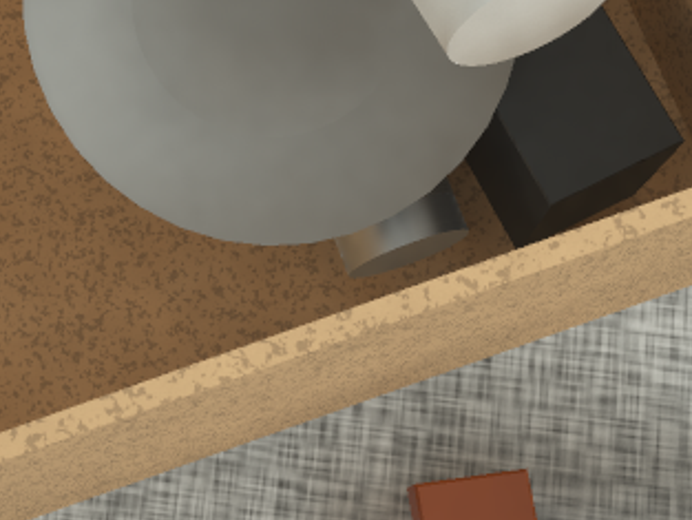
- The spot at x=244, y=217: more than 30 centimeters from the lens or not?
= Yes
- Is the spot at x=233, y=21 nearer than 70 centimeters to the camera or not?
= Yes
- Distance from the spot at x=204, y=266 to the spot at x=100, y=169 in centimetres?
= 10.5
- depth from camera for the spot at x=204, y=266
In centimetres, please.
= 59.4
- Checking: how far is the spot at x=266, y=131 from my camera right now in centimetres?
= 52.2
